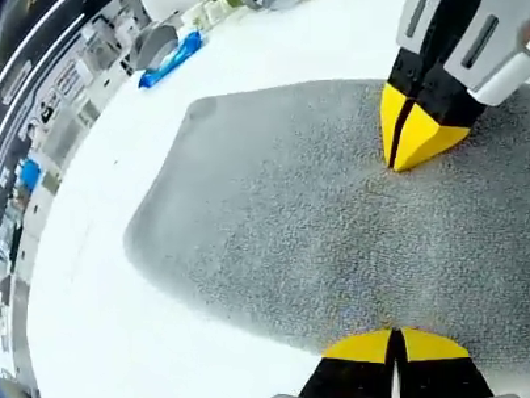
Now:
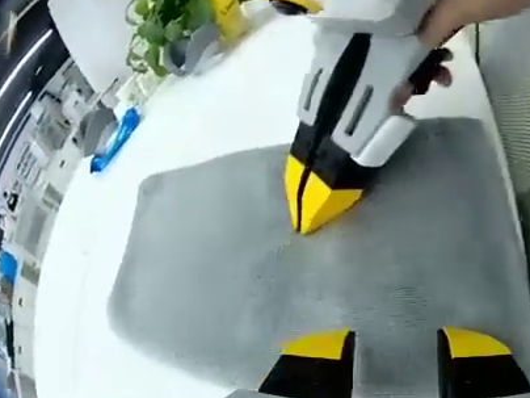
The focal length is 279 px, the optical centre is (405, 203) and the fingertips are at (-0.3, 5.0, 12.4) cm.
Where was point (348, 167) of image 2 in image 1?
[463, 102]
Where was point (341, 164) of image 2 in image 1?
[455, 98]
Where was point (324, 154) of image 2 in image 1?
[435, 85]
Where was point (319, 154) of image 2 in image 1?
[426, 85]
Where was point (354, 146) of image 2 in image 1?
[473, 80]
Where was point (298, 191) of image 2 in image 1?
[397, 122]
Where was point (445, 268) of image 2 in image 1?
out of view
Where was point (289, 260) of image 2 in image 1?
[375, 197]
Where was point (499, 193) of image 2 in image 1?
out of view
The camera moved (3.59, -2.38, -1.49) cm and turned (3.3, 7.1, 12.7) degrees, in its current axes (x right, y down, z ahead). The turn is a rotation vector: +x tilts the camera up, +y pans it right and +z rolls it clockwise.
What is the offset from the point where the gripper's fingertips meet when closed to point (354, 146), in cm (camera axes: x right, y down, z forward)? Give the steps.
In image 1: (473, 80)
Lens distortion: too large to triangulate
Estimated depth ≈ 13.2 cm
Right of the camera = (x - centre x) × depth / focal length = (354 - 405) × 13.2 / 279 = -2.4 cm
Down from the camera = (y - centre y) × depth / focal length = (146 - 203) × 13.2 / 279 = -2.7 cm
From the fingertips = (right, down, depth) - fingertips = (-2.4, -2.7, 13.2) - (-0.3, 5.0, 12.4) = (-2.1, -7.7, 0.8) cm
Would the fingertips close on that exact spot? no
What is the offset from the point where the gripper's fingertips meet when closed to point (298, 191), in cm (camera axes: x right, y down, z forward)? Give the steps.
In image 1: (397, 122)
Lens distortion: too large to triangulate
Estimated depth ≈ 16.2 cm
Right of the camera ≈ -6.6 cm
Down from the camera ≈ -0.8 cm
From the fingertips = (right, down, depth) - fingertips = (-6.6, -0.8, 16.2) - (-0.3, 5.0, 12.4) = (-6.3, -5.8, 3.8) cm
Would the fingertips close on that exact spot? no
